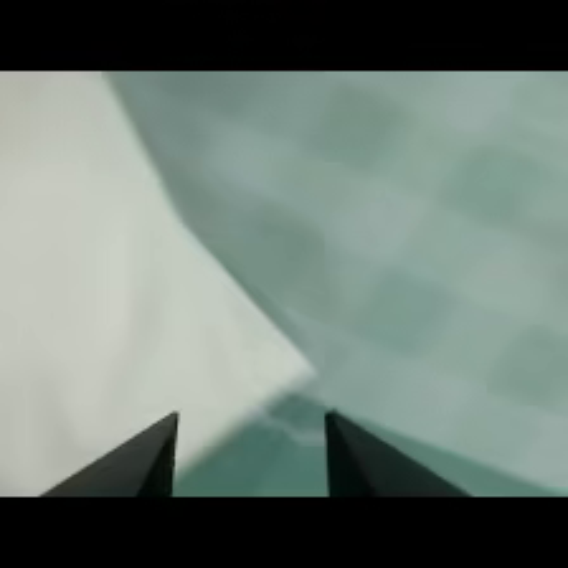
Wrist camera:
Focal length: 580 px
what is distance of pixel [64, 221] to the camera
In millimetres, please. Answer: 302 millimeters
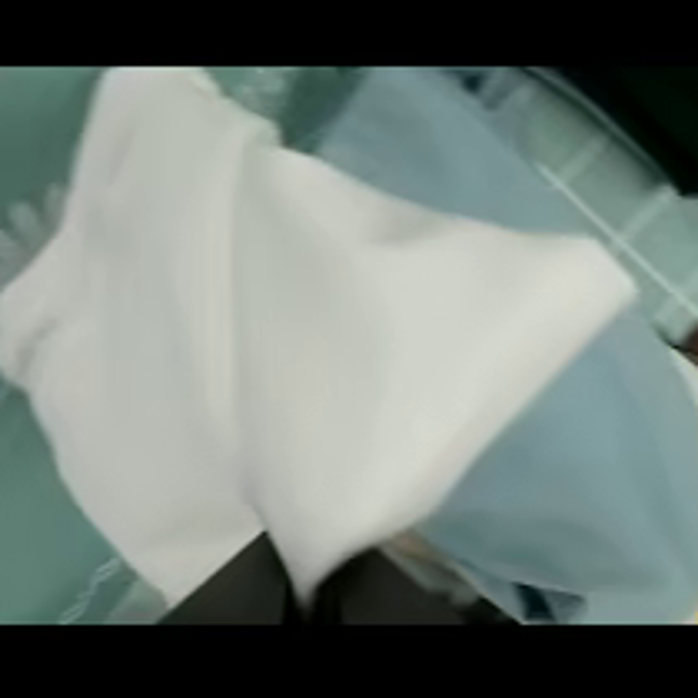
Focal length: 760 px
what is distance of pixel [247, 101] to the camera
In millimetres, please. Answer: 446 millimeters
